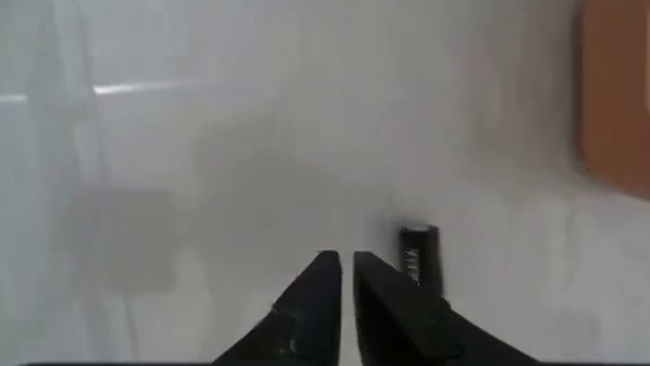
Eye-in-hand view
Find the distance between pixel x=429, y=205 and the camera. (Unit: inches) 6.6 inches
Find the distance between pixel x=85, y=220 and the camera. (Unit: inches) 5.7 inches
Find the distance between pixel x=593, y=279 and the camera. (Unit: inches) 7.2 inches
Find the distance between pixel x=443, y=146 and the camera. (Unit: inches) 6.6 inches
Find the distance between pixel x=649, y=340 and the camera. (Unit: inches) 7.4 inches
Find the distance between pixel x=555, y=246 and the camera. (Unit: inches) 7.0 inches
